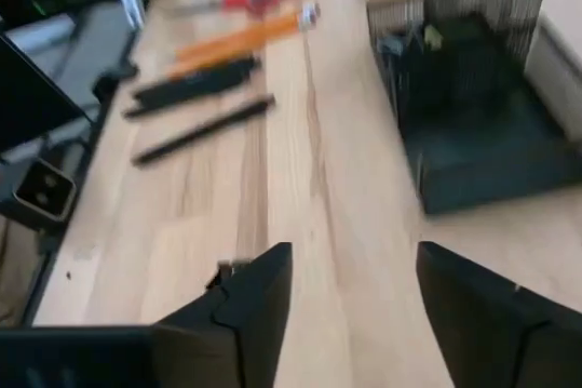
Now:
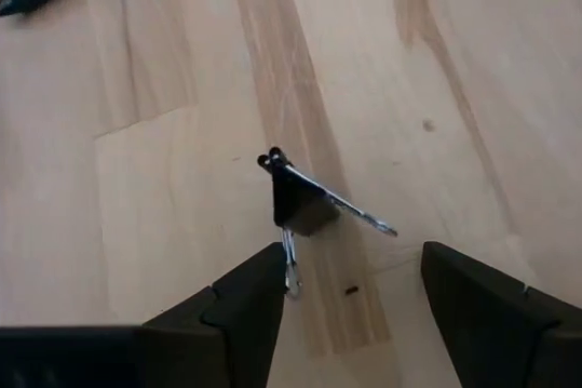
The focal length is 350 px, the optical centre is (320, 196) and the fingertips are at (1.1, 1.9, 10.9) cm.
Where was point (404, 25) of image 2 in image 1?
[313, 186]
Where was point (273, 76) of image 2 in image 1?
[248, 205]
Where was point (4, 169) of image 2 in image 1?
[110, 240]
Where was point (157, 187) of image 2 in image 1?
[180, 256]
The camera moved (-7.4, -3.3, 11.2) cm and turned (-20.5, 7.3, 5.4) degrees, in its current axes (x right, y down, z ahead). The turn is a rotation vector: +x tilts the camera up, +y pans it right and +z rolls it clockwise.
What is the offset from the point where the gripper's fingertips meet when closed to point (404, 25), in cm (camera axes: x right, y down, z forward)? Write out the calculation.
In image 1: (313, 186)
Lens distortion: small
Without the rotation = (313, 186) rotated by (20.5, -7.3, -5.4) degrees = (258, 56)
Parallax in x = 258 − 404 = -146 px
Pixels from centre = 258 − 320 = -62 px
Depth = (focal length × move right − pixels from centre × move ahead) / parallax = (350 × (-7.4) − (-62) × 11.2) / (-146) = (-2590 − (-694.4)) / (-146) = -1895.6 / (-146) = 13.0 cm
Right of the camera = (x − centre x) × depth / focal length = (404 − 320) × 13.0 / 350 = 3.1 cm
Down from the camera = (y − centre y) × depth / focal length = (25 − 196) × 13.0 / 350 = -6.4 cm
From the fingertips = (right, down, depth) − fingertips = (3.1, -6.4, 13.0) − (1.1, 1.9, 10.9) = (2.0, -8.3, 2.1) cm
Between the fingers? no
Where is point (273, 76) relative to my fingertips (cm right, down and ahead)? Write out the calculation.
In image 1: (248, 205)
Lens distortion: small
Without the rotation = (248, 205) rotated by (20.5, -7.3, -5.4) degrees = (189, 83)
Parallax in x = 189 − 273 = -84 px
Pixels from centre = 189 − 320 = -131 px
Depth = (focal length × move right − pixels from centre × move ahead) / parallax = (350 × (-7.4) − (-131) × 11.2) / (-84) = (-2590 − (-1467.2)) / (-84) = -1122.8 / (-84) = 13.4 cm
Right of the camera = (x − centre x) × depth / focal length = (273 − 320) × 13.4 / 350 = -1.8 cm
Down from the camera = (y − centre y) × depth / focal length = (76 − 196) × 13.4 / 350 = -4.6 cm
From the fingertips = (right, down, depth) − fingertips = (-1.8, -4.6, 13.4) − (1.1, 1.9, 10.9) = (-2.9, -6.5, 2.5) cm
Between the fingers? no
